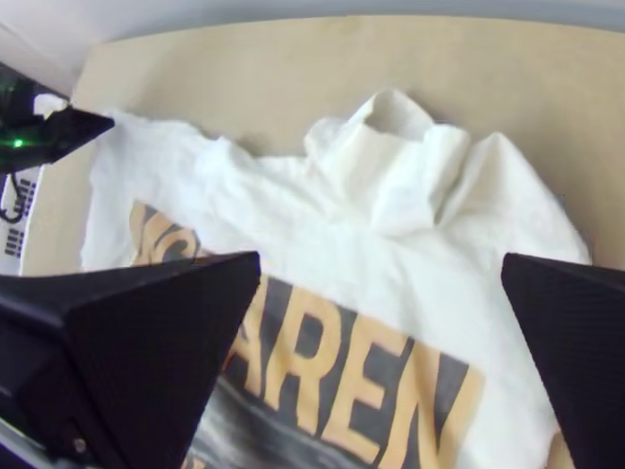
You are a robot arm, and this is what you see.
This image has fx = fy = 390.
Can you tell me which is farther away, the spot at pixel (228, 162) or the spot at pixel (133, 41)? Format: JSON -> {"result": "spot at pixel (133, 41)"}
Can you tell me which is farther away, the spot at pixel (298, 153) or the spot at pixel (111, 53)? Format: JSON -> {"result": "spot at pixel (111, 53)"}
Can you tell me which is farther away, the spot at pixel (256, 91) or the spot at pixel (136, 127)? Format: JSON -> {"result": "spot at pixel (136, 127)"}
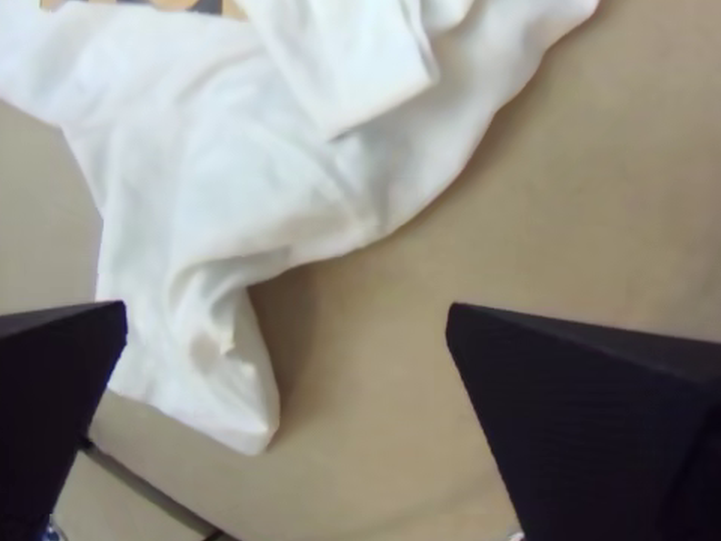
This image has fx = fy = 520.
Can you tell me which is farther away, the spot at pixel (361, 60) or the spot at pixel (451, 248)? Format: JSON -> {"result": "spot at pixel (451, 248)"}
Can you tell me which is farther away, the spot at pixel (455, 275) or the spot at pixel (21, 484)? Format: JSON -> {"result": "spot at pixel (455, 275)"}
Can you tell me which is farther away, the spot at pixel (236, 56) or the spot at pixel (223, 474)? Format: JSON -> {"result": "spot at pixel (223, 474)"}
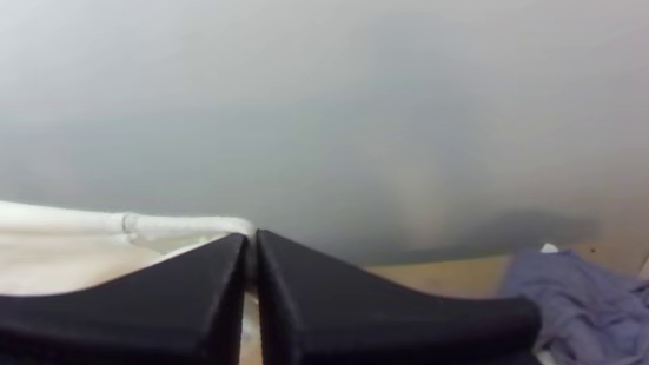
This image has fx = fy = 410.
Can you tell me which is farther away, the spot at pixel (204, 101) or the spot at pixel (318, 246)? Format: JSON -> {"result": "spot at pixel (318, 246)"}
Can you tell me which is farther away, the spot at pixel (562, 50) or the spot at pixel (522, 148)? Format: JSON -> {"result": "spot at pixel (522, 148)"}
